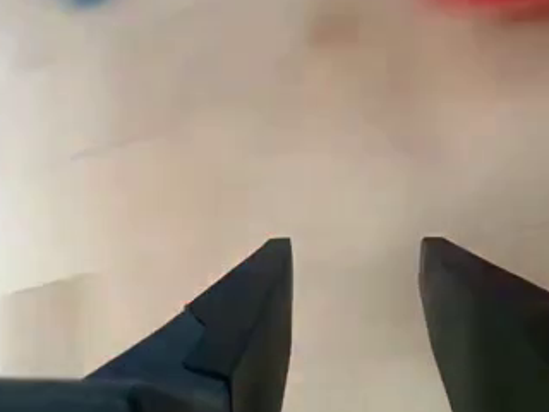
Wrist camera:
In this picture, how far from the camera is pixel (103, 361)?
Around 21.8 cm.
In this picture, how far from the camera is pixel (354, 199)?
Around 18.5 cm.
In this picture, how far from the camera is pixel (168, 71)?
Around 21.4 cm.
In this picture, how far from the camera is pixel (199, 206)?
Around 20.6 cm.
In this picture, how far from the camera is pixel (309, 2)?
Around 19.4 cm.
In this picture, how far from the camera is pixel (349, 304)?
Around 18.4 cm.
